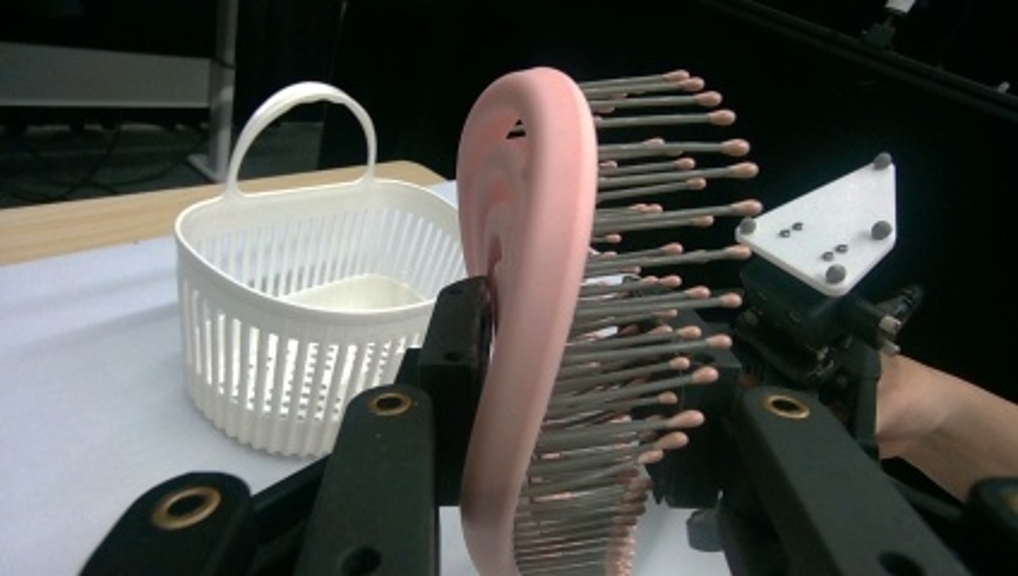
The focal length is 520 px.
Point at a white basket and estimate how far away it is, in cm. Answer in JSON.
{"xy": [315, 267], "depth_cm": 32.2}
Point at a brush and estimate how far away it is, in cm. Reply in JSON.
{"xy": [567, 174], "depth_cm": 6.3}
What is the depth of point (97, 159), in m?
1.636
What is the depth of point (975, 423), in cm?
27.1
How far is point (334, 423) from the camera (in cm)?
25.6
